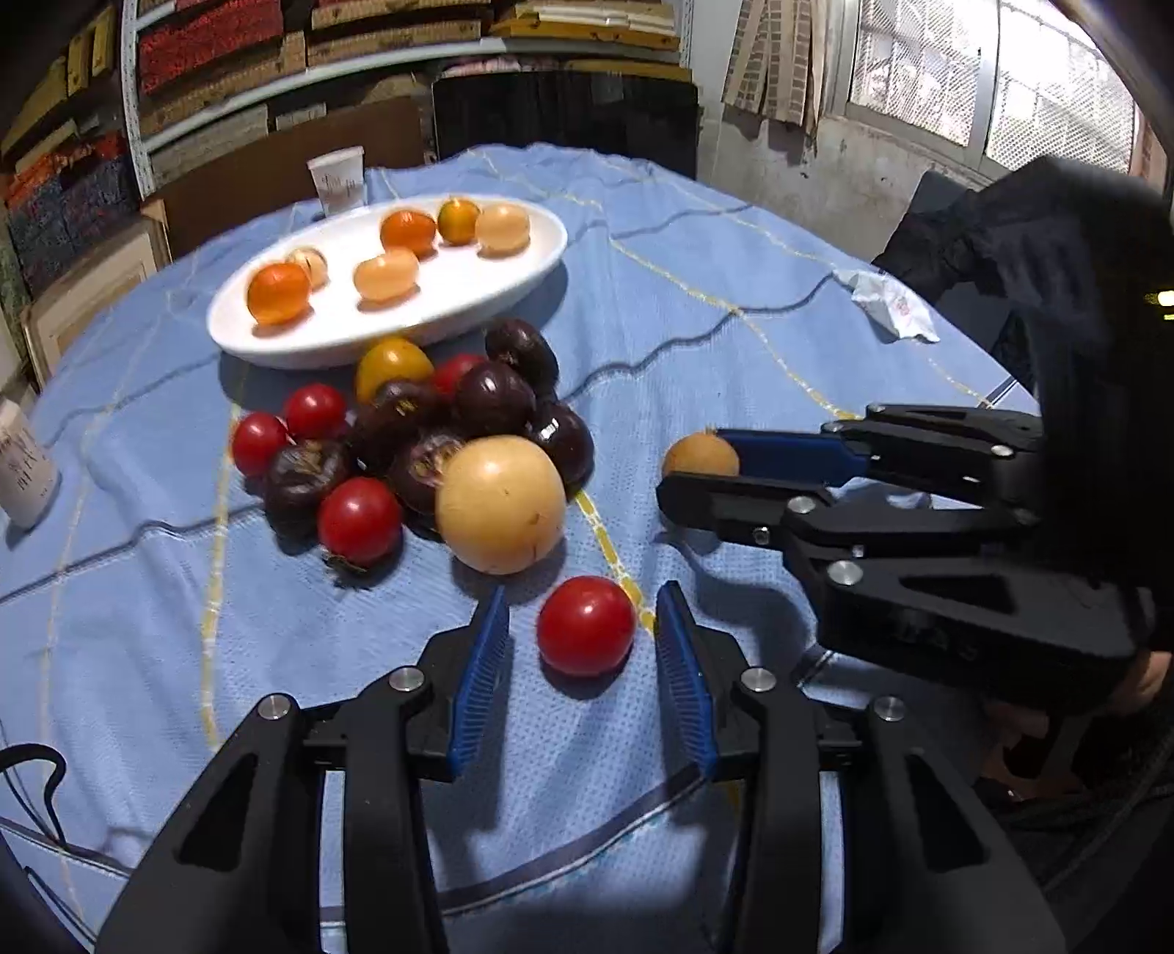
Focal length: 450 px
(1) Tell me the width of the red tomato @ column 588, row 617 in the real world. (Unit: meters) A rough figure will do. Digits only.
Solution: 0.03
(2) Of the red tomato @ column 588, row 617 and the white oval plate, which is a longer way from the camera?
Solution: white oval plate
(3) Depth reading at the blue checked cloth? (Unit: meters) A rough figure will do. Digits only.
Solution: 0.09
